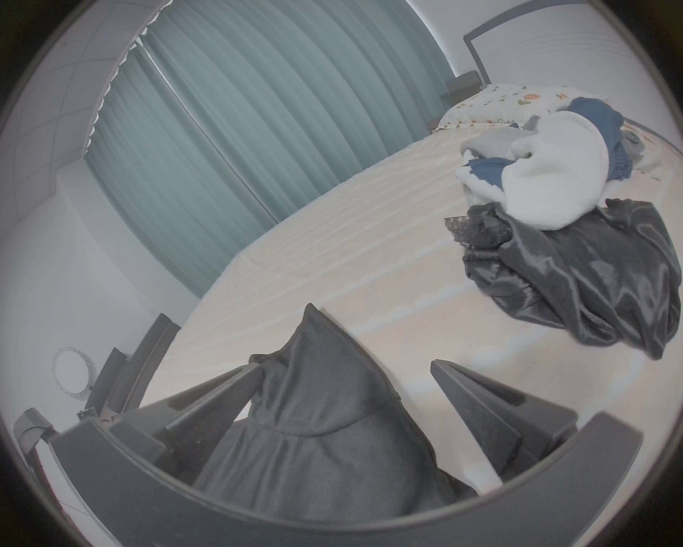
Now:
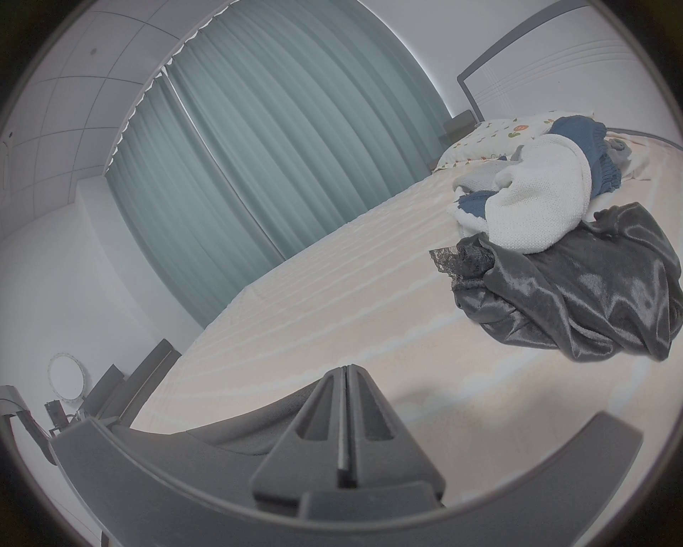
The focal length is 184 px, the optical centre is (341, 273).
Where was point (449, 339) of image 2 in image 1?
[459, 310]
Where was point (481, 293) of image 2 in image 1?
[495, 265]
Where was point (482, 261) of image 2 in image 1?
[499, 234]
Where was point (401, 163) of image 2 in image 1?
[399, 120]
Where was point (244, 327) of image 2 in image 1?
[241, 295]
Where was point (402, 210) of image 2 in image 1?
[402, 170]
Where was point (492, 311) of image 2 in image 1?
[506, 285]
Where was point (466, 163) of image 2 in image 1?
[470, 125]
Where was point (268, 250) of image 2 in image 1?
[259, 214]
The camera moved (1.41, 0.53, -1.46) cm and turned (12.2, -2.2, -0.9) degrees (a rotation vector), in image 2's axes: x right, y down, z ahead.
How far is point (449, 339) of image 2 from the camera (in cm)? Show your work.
Same point in image 1: (459, 310)
Lens distortion: too large to triangulate
Depth ≈ 15.1 cm
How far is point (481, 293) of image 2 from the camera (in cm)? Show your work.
Same point in image 1: (495, 265)
Lens distortion: too large to triangulate
Depth ≈ 13.6 cm
